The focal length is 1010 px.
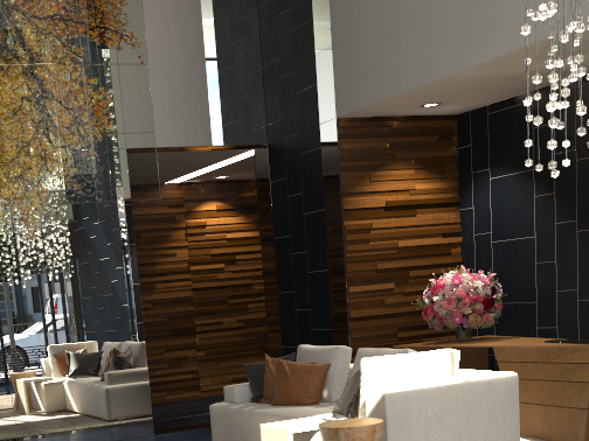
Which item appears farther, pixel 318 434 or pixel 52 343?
pixel 52 343

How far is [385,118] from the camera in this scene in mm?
9898

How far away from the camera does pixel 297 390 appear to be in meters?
7.97

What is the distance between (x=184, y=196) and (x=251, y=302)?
1.67 m

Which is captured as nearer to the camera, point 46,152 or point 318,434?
point 318,434

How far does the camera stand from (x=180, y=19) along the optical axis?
416 inches

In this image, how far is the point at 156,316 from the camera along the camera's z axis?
13.2 metres

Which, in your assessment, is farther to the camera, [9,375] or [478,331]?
[478,331]

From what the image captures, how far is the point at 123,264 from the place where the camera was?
32.9 ft

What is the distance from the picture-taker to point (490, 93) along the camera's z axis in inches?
367

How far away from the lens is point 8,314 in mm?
9428

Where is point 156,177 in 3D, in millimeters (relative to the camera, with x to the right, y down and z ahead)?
(-1229, -369, 9287)

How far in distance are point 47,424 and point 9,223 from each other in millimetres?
2078

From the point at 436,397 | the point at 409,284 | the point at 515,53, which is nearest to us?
the point at 436,397

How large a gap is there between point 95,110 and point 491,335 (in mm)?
4165

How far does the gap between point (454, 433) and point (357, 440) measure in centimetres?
84

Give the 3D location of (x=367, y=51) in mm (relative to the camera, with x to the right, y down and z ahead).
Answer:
(587, -1344, 9228)

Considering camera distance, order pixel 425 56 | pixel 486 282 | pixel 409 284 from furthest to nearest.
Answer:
pixel 409 284, pixel 486 282, pixel 425 56

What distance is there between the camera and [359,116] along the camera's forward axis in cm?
973

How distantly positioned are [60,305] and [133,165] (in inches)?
61.6

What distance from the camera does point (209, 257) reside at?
13.6 m

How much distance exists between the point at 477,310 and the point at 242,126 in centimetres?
323

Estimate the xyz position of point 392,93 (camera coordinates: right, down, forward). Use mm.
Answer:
(775, -976, 8913)
